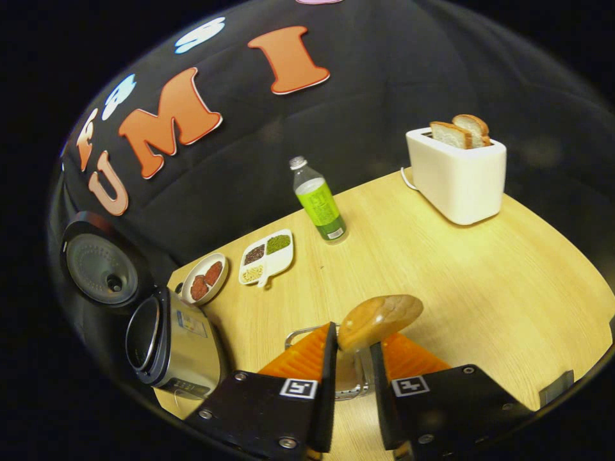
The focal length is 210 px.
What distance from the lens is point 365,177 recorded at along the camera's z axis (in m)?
0.635

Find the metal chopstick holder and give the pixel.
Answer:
[294, 334]

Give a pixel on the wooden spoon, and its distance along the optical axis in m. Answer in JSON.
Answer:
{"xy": [380, 320], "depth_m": 0.101}

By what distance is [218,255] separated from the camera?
2.121 feet

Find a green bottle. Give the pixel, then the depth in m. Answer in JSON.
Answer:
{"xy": [319, 203], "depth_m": 0.393}

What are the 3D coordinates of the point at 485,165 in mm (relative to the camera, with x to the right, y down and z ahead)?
(264, -120, 209)

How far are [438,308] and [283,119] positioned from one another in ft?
2.057

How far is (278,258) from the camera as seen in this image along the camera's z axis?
0.489 m

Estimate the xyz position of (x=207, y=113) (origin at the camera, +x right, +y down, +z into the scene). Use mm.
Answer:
(-322, -393, 462)

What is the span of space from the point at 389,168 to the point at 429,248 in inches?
15.97

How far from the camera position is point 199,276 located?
2.033 feet

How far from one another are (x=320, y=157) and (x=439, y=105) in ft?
1.517

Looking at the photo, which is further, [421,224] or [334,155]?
[334,155]

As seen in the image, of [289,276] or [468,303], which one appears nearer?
[468,303]

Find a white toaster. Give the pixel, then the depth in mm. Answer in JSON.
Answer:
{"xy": [457, 174], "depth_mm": 242}

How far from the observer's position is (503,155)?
0.190m

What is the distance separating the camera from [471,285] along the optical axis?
0.222 metres

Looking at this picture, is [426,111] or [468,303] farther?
[426,111]

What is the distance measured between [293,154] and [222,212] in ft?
1.111

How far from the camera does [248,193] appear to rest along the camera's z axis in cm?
66.1

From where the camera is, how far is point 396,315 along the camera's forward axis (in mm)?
100
